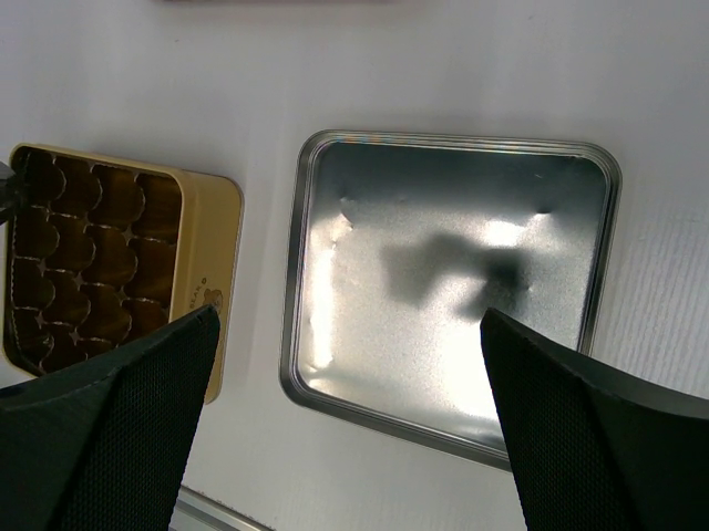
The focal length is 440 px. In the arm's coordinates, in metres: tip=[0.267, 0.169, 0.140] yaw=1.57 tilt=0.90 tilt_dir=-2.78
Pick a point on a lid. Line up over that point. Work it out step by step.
Lid: at (443, 277)
Spot straight below the gripper: (437, 285)
Error right in the picture ~ 0.004 m
Error up in the picture ~ 0.005 m
Picture right, in the arm's axes = (cos(yaw), sin(yaw)) = (cos(1.57), sin(1.57)) = (0.001, 1.000)
Picture up, in the arm's axes = (-sin(yaw), cos(yaw)) = (-1.000, 0.001)
Move = error right * picture right + error up * picture up = 0.004 * (0.001, 1.000) + 0.005 * (-1.000, 0.001) = (-0.005, 0.004) m
New position = tip + move = (0.267, 0.169) + (-0.005, 0.004) = (0.262, 0.173) m
Length of the move = sqrt((-0.005)**2 + 0.004**2) = 0.006 m
Lined up already (within 0.02 m)? 0.006 < 0.02, so yes
